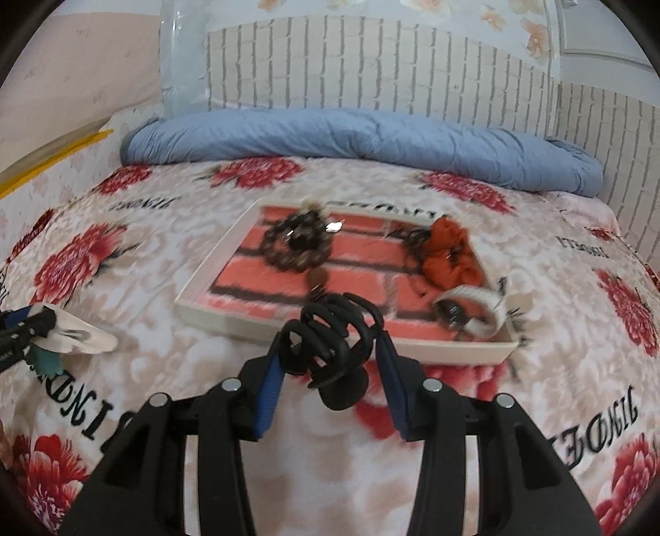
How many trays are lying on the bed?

Just one

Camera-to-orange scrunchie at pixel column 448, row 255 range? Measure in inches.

11.7

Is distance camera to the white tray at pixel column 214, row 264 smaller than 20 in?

yes

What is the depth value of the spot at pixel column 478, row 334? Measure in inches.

8.9

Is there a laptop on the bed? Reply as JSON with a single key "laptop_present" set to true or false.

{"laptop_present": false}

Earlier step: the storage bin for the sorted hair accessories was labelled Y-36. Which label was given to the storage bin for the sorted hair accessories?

Y-36

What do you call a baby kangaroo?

A joey

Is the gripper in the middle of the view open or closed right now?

It is closed around a black coiled object.

